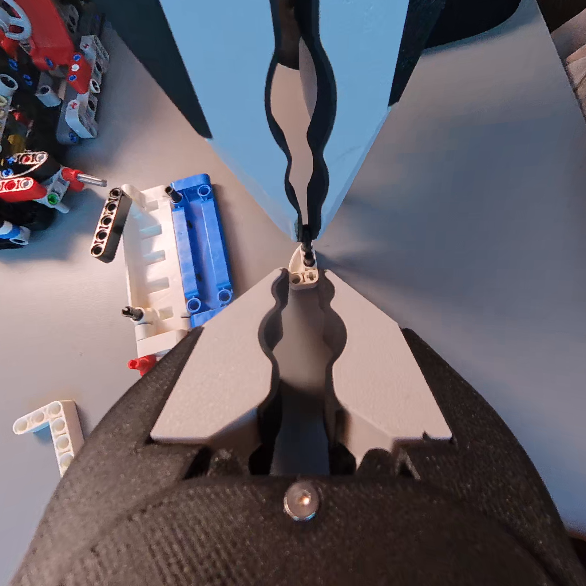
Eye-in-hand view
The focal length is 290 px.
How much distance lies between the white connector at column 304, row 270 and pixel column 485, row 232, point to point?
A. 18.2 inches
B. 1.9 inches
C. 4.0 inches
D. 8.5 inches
C.
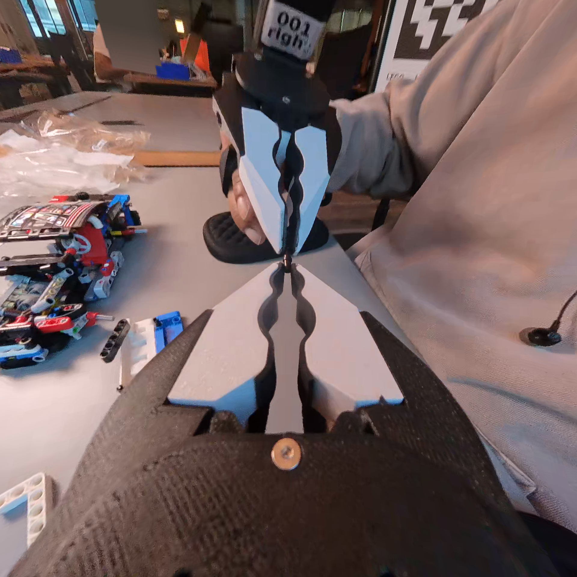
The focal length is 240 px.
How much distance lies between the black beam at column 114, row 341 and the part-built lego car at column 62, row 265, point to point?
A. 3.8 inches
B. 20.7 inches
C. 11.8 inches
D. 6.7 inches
A.
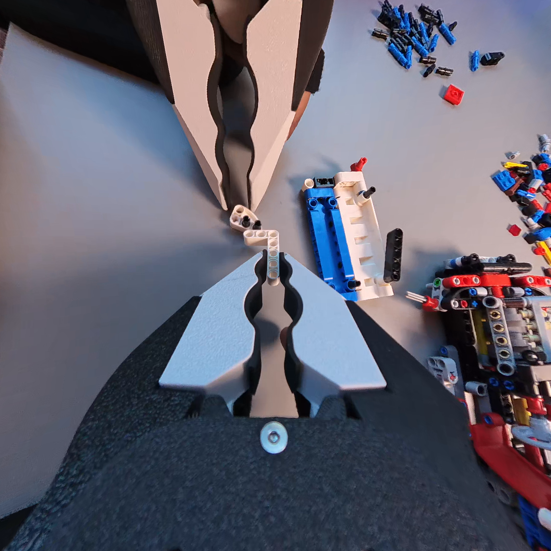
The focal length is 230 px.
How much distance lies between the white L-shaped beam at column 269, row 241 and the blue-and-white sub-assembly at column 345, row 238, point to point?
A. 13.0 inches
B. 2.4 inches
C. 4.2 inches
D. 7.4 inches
B.
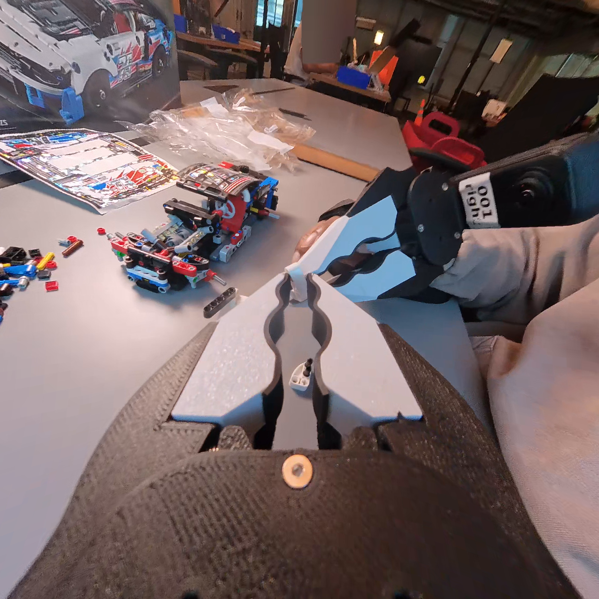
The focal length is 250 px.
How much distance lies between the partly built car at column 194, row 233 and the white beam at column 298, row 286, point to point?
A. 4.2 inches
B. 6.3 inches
B.
